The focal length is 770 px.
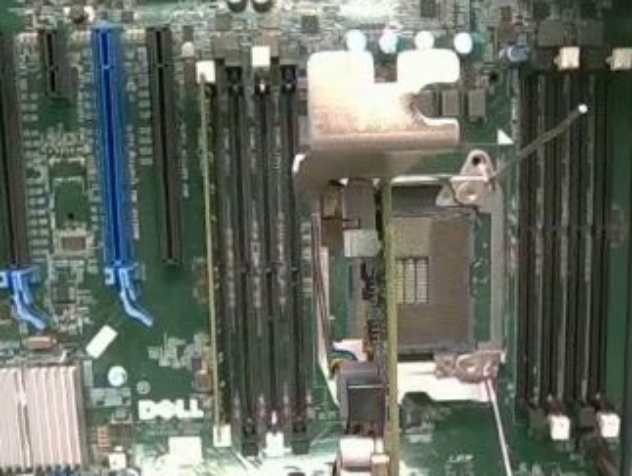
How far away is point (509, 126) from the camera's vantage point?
1.024 ft

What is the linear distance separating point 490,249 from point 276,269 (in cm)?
8.6

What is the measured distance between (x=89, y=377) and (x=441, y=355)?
0.472ft

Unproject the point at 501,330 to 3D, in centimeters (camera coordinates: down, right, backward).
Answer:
(3.8, 7.6, -31.5)

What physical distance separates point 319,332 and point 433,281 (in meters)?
0.050

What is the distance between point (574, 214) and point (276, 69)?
5.16 inches

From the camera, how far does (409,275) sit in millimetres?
311

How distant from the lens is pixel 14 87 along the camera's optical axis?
0.302 metres

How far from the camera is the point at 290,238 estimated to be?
30.8cm

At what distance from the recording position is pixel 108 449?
31.1 centimetres

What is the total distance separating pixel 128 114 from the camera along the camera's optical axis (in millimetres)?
304

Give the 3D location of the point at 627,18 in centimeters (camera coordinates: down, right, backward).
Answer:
(-8.6, 12.2, -31.2)

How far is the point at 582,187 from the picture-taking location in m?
0.312

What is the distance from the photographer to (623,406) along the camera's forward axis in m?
0.320

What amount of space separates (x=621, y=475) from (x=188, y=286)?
200mm

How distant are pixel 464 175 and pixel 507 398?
94 mm

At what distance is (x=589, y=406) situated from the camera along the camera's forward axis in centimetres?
30.5

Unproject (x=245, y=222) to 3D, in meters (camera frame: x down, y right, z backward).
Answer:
(-0.006, -0.028, -0.306)
